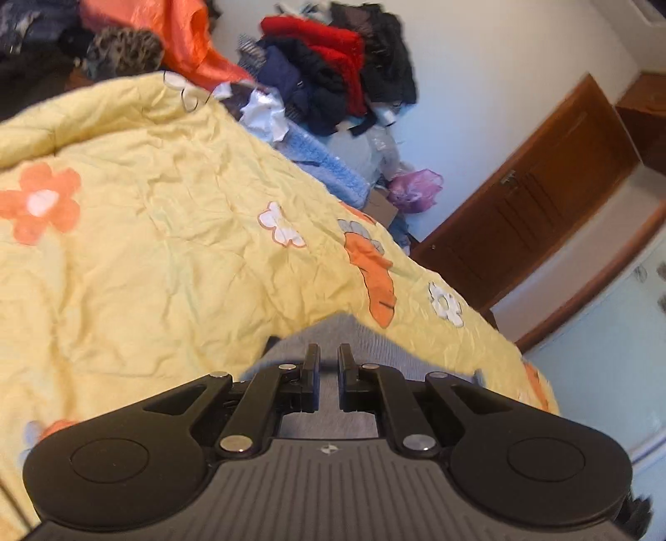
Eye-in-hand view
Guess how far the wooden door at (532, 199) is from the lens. roughly 6.4 ft
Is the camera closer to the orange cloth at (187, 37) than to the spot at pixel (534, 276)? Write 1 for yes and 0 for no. 1
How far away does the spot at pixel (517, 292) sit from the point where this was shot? roughly 7.7 ft
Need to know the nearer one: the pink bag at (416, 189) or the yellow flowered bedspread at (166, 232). the yellow flowered bedspread
